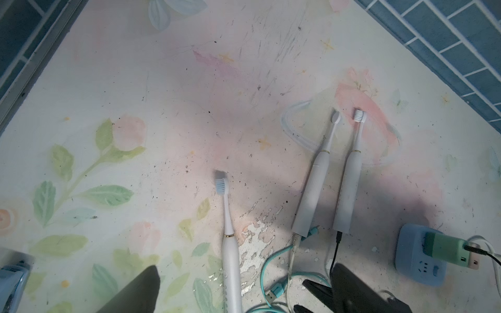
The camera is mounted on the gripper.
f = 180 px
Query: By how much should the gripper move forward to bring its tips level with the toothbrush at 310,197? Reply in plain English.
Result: The remaining forward travel before the fingers are even with the toothbrush at 310,197 is 6.9 inches.
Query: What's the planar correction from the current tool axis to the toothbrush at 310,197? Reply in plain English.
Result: To center the toothbrush at 310,197 on the tool axis, the gripper moves 4.3 inches to the right and 3.3 inches down.
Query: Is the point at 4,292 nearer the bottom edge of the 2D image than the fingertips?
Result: Yes.
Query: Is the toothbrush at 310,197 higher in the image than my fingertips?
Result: Yes.
